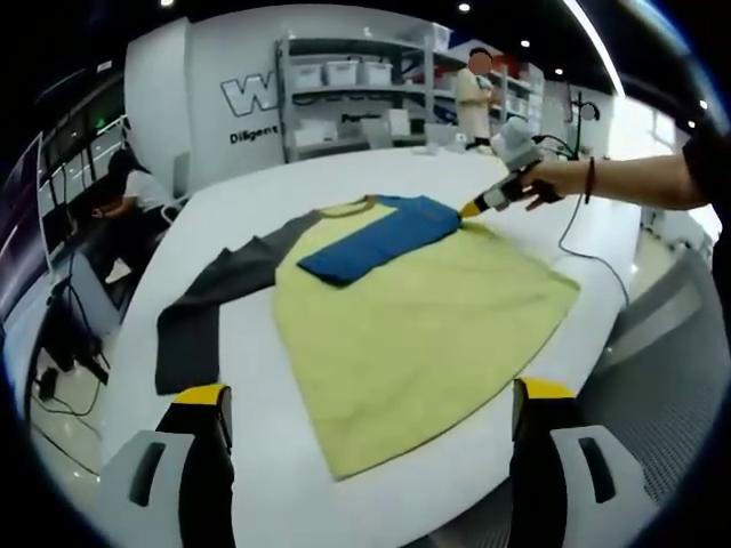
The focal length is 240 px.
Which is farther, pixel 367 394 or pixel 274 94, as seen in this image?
pixel 274 94

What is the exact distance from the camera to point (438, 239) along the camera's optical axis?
1.211ft

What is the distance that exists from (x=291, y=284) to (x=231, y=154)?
8.374 ft

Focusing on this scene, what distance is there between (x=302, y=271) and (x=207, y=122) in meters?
2.605

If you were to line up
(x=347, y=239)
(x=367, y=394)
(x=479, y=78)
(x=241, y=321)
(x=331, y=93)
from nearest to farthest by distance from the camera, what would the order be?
(x=367, y=394) → (x=241, y=321) → (x=347, y=239) → (x=479, y=78) → (x=331, y=93)

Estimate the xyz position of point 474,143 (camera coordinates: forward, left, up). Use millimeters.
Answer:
(1298, -671, 840)

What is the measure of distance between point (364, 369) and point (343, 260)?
0.540ft

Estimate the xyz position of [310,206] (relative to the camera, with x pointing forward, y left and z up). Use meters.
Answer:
(0.512, 0.134, 0.150)

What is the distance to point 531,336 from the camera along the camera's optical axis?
21.0 cm

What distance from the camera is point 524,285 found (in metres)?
0.272

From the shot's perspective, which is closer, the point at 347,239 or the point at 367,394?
the point at 367,394

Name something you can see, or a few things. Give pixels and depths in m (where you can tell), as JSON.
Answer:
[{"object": "whole garment", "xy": [423, 331], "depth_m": 0.229}, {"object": "smooth white table", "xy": [377, 508]}]

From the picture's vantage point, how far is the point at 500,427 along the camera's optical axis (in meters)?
0.143

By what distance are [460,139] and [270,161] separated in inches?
79.07

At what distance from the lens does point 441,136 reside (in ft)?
4.297

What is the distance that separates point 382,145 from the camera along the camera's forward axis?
198.1 cm

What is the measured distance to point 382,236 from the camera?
374 mm

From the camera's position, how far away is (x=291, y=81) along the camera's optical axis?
1531 millimetres
